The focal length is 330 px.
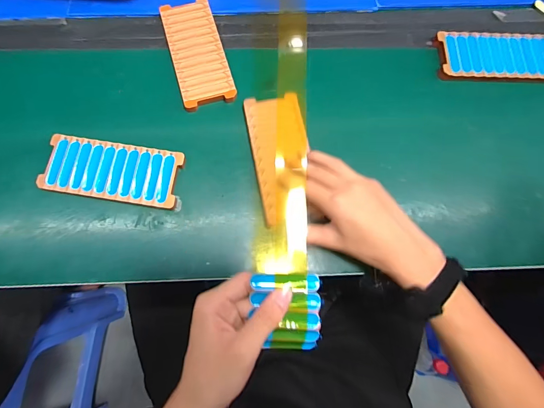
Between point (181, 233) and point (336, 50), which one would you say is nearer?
point (181, 233)

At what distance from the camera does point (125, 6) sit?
459 mm

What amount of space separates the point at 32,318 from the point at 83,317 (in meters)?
0.316

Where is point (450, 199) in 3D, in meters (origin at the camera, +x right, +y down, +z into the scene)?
(0.231, -0.010, 0.459)

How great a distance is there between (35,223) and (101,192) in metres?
0.088

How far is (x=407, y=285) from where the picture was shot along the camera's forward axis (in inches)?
13.88

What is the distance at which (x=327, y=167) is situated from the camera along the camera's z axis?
0.377m

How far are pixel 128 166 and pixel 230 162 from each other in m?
0.132

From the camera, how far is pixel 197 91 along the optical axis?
43.2 centimetres

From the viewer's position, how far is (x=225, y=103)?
1.447 ft

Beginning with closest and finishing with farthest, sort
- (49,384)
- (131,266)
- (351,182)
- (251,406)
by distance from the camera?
1. (351,182)
2. (131,266)
3. (251,406)
4. (49,384)

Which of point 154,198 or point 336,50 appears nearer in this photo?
point 154,198

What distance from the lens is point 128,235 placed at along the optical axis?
1.297 ft

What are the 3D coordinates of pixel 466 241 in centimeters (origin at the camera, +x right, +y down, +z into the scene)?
(23.9, 4.3, 44.5)

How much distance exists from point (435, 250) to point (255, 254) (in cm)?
19.2

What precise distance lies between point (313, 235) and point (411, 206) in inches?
5.68

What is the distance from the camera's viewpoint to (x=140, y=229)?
0.398 m

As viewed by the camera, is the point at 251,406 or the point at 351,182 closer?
the point at 351,182

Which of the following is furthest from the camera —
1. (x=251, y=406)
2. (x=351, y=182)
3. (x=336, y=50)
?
(x=336, y=50)

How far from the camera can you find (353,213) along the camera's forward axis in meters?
0.343

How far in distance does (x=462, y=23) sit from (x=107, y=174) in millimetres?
583

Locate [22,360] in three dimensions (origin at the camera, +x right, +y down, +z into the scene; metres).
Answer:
(-0.439, 0.271, 0.557)

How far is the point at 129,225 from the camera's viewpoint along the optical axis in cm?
39.7
